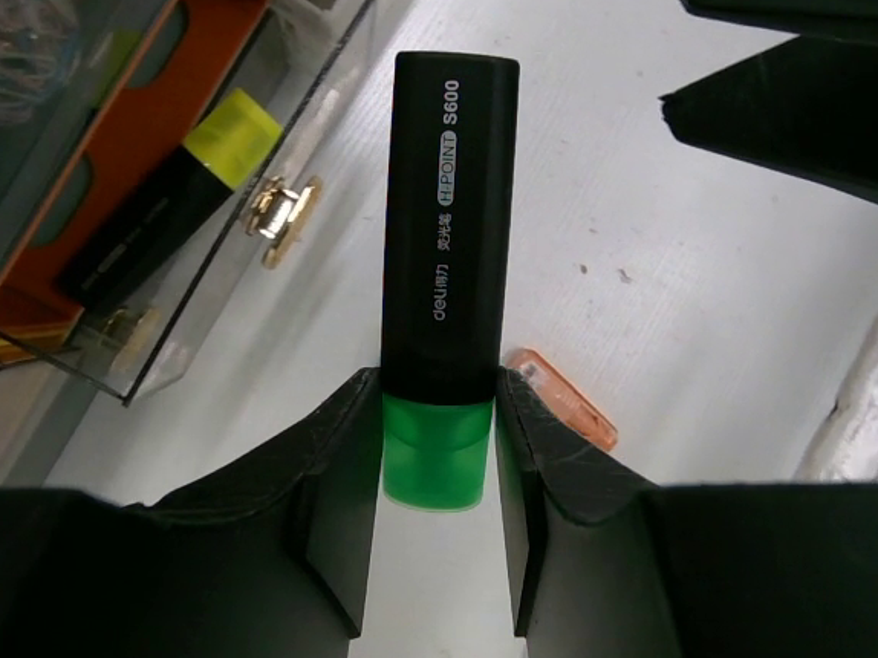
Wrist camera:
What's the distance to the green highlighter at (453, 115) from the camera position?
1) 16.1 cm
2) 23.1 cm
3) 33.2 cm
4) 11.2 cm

4

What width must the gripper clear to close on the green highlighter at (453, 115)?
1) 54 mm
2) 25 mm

2

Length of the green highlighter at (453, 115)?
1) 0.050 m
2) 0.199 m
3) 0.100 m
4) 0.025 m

3

